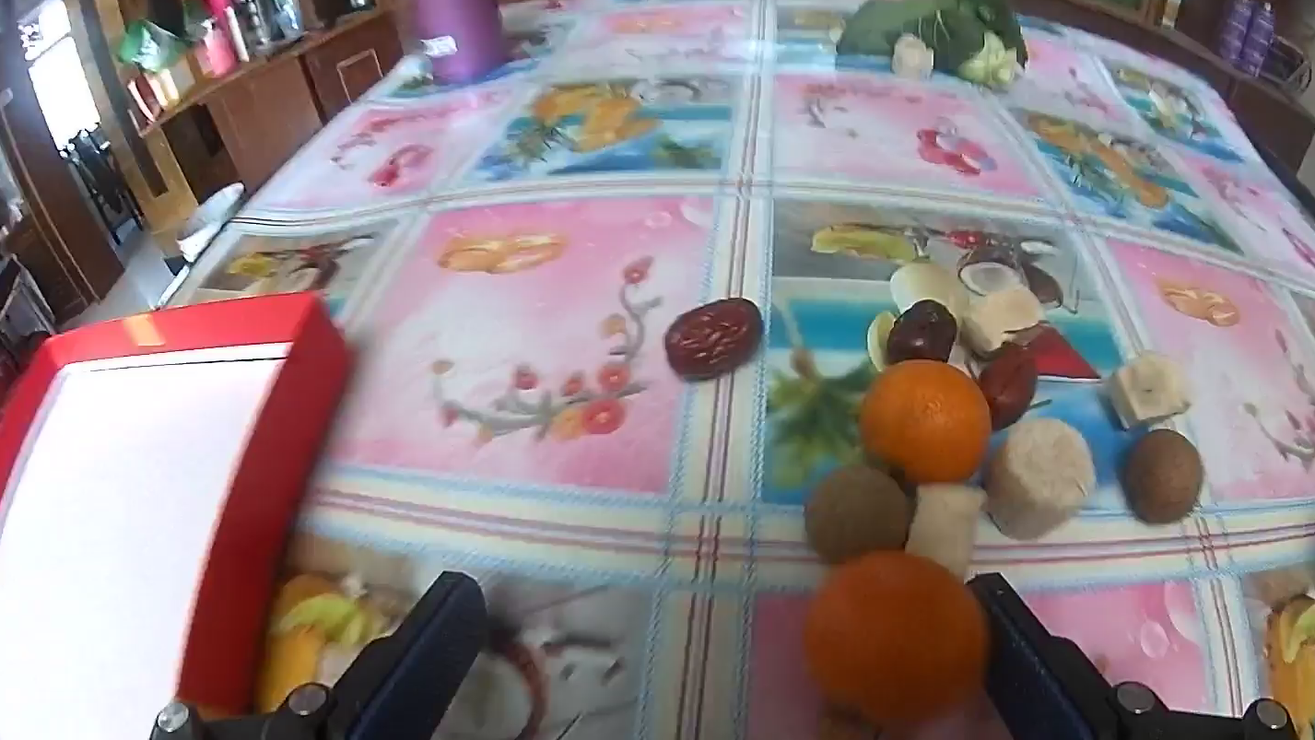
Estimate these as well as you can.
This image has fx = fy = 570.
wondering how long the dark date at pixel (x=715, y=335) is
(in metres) 0.027 m
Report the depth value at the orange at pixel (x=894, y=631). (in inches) 3.4 in
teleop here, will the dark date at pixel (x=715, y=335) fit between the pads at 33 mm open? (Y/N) Y
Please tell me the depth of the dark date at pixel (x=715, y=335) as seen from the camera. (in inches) 5.8 in
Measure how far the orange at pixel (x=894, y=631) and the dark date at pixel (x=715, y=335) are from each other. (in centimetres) 8.9 cm
